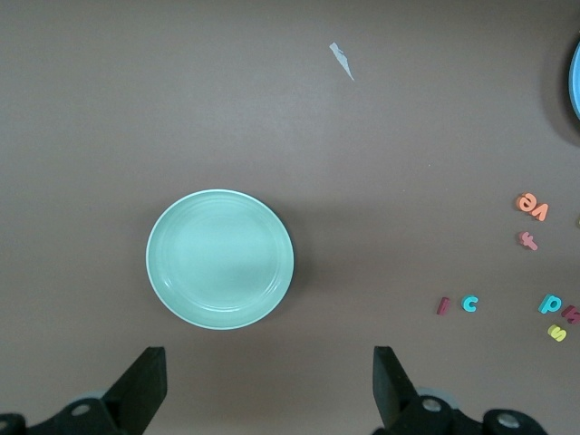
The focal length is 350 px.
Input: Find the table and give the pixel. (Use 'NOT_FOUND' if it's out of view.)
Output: (109, 109)
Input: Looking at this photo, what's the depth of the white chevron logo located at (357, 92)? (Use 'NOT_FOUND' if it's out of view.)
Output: NOT_FOUND
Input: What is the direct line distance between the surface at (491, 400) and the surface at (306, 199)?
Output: roughly 18 inches
